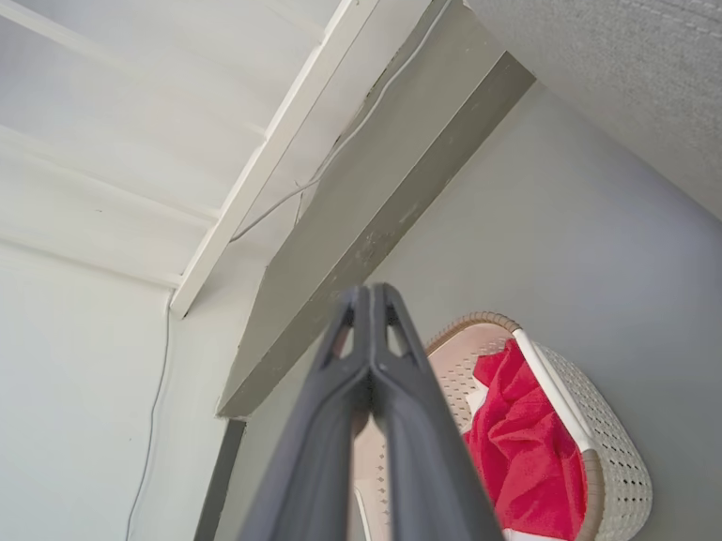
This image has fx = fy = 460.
Q1. please estimate depth for point <177, 323>
A1. About 102.2 centimeters.

Q2. From the camera, how far is point <380, 142>?
A2. About 85.3 centimeters.

Q3. Range to point <601, 55>?
A3. About 23.2 centimeters.

Q4. i need the depth for point <581, 334>
A4. About 48.2 centimeters.

Q5. I want to know how far point <40, 299> is from the camera.
A5. About 87.5 centimeters.

Q6. Estimate how far point <40, 299> lies from point <254, 239> in the physical scene.
A6. About 45.6 centimeters.

